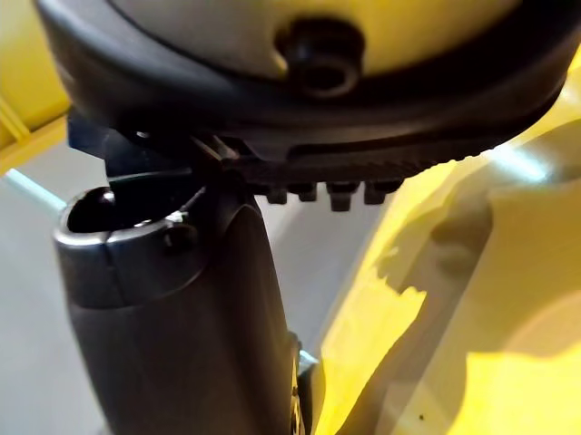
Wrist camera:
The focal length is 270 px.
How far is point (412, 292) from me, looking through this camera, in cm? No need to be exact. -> 18
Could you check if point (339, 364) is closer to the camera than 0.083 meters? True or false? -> False.
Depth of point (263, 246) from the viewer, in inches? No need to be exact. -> 3
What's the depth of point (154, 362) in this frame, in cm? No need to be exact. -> 6
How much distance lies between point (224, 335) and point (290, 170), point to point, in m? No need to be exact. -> 0.04
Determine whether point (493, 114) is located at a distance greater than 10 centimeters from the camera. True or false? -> False.
